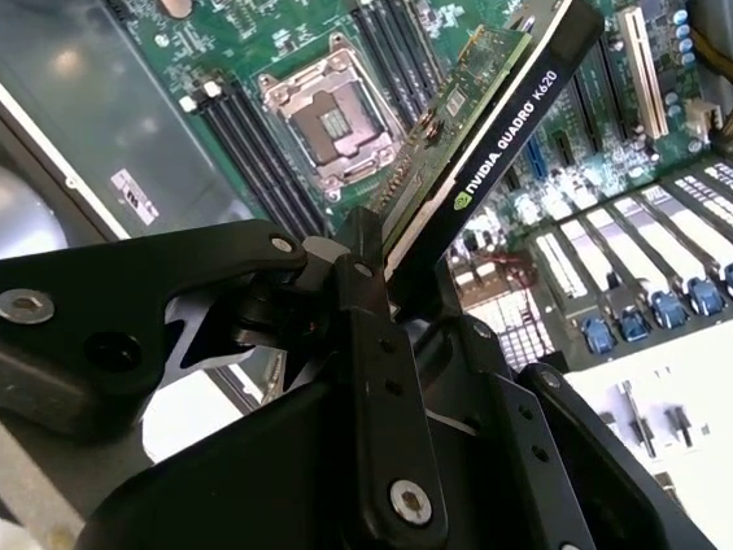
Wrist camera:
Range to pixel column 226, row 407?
11.8 inches
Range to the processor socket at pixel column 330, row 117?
13.9 inches
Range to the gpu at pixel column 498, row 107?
4.7 inches
